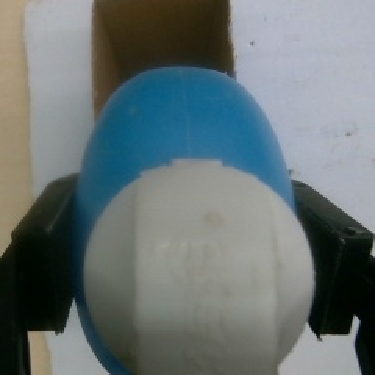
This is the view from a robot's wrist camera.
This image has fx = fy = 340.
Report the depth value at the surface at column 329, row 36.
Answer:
41 cm
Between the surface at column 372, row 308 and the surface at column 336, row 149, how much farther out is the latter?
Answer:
33 cm
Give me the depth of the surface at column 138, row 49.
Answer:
31 cm
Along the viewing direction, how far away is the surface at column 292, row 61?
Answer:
40 cm
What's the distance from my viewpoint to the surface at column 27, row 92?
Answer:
41 cm
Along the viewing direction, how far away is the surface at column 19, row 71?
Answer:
41 cm
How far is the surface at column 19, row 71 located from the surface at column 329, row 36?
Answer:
37 cm
